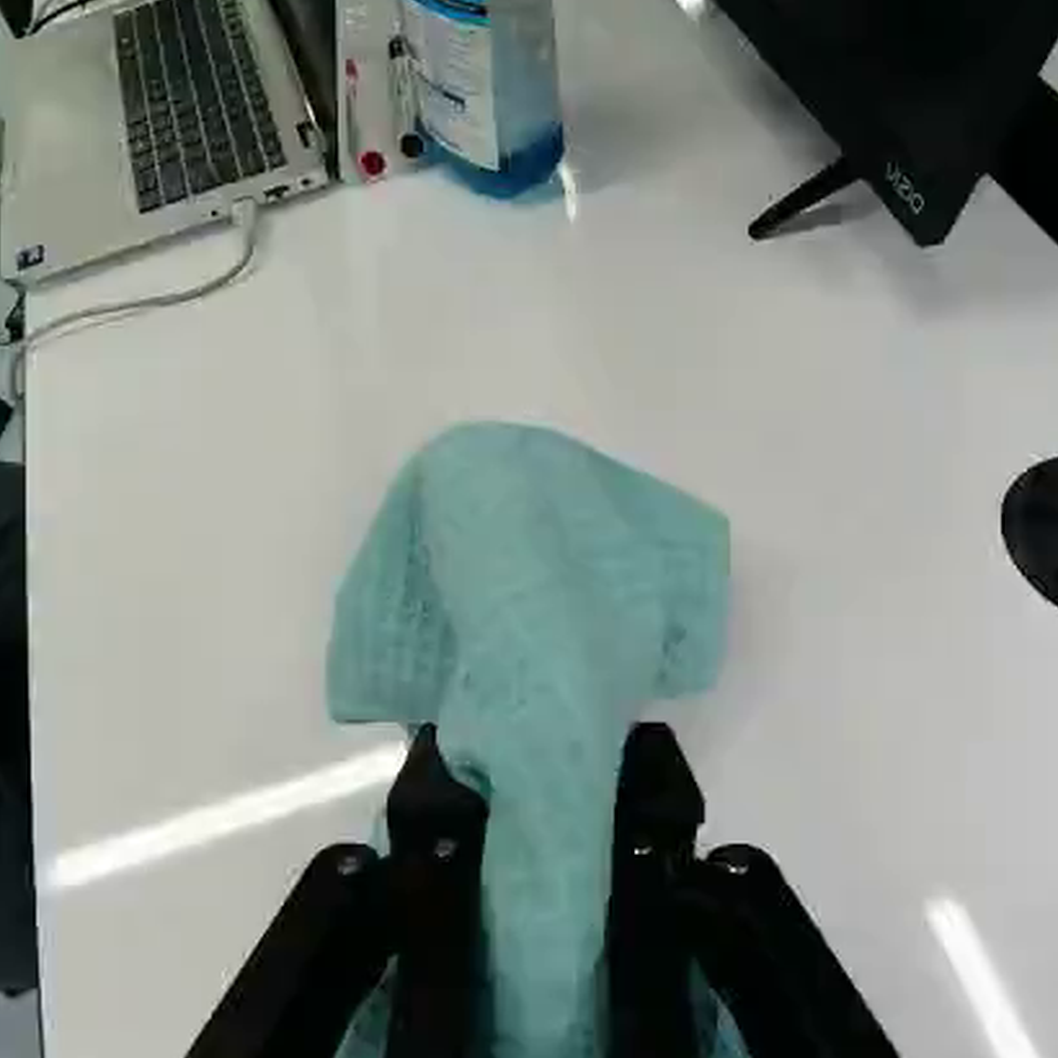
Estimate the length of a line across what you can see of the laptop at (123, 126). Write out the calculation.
Actual size ≈ 25.4 cm
Opposite edges: (4, 167), (334, 56)
Apparent size = √((334 - 4)² + (167 - 56)²) = 348 px
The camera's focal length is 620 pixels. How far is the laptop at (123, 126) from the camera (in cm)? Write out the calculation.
Depth = focal length × actual size / apparent size = 620 × 25.4 / 348 = 45.3 cm
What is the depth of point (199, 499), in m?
0.328
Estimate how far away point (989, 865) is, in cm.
23.5
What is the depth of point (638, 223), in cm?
37.9
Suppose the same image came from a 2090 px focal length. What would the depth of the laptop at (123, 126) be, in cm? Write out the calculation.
Depth = focal length × actual size / apparent size = 2090 × 25.4 / 348 = 152.5 cm
